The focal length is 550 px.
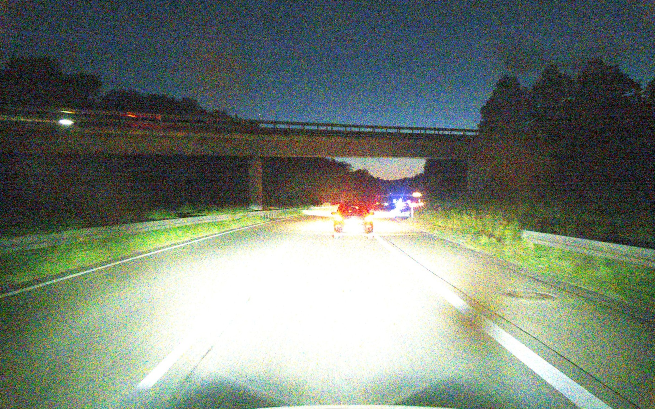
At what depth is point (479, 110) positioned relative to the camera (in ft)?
218

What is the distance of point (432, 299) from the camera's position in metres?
8.77

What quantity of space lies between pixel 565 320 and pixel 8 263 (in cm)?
983

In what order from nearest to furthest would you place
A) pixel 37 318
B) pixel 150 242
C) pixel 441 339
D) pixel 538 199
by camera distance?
pixel 441 339 → pixel 37 318 → pixel 150 242 → pixel 538 199

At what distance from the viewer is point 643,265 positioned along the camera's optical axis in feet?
33.4

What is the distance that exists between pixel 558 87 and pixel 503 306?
63.2 m

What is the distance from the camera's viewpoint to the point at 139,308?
7.77 meters

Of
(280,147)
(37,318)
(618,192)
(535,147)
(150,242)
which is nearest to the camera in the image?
(37,318)

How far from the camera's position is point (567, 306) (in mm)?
8410

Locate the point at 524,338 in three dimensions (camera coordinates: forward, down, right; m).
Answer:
(6.30, 1.50, 2.19)

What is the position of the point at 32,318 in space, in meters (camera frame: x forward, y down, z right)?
(7.05, 1.43, -3.85)

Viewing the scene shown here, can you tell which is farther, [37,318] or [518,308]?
[518,308]

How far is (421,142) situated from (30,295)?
142 ft

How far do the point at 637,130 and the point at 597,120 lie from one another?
15.3 ft

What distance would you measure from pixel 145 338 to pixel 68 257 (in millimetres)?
7034

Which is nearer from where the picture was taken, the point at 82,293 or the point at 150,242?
the point at 82,293

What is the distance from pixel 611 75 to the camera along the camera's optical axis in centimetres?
6533

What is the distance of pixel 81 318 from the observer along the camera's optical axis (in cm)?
705

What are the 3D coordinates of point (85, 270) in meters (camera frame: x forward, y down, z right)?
(11.65, 1.40, -5.24)

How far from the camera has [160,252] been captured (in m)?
15.9

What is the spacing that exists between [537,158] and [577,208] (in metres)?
8.67

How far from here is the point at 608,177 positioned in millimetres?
23099

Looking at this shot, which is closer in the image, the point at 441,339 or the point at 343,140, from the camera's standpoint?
the point at 441,339
